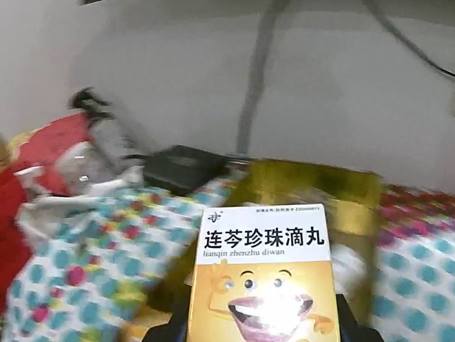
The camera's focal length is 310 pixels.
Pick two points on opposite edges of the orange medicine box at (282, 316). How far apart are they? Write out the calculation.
Physical span ≈ 5.1 cm
Endpoints: (189, 316), (337, 316)
Apparent span = 337 - 189 = 148 px
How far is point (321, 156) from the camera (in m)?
0.443
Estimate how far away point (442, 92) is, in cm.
33.0
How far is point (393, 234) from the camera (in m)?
0.329
